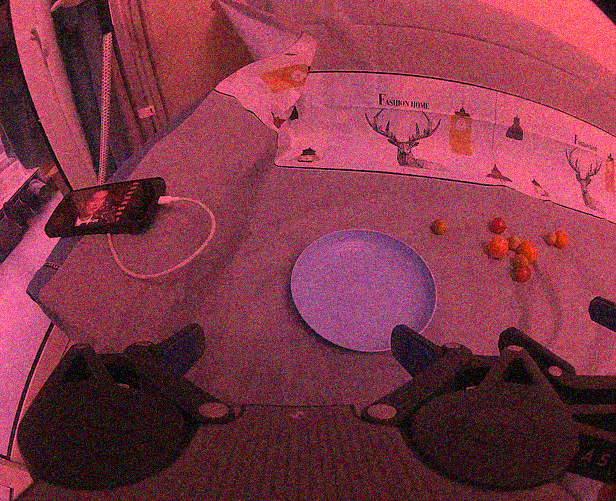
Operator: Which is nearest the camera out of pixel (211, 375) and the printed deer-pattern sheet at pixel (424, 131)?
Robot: Pixel (211, 375)
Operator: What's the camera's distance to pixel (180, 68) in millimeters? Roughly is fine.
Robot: 761mm
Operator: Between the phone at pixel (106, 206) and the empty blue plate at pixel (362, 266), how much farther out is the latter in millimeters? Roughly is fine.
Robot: 149mm
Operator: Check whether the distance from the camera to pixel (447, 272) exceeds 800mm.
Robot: No
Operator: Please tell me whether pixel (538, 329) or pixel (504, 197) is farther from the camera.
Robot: Pixel (504, 197)
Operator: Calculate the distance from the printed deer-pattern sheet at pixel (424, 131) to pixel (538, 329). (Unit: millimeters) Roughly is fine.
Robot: 522mm
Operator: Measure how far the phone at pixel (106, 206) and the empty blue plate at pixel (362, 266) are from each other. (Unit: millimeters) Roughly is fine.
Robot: 346mm
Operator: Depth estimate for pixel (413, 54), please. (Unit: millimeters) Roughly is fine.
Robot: 505mm
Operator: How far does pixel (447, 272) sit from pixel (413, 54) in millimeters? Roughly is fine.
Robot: 506mm
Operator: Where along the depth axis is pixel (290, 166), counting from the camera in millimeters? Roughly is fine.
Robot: 591mm
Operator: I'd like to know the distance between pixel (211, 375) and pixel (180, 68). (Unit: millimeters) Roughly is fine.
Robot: 960mm
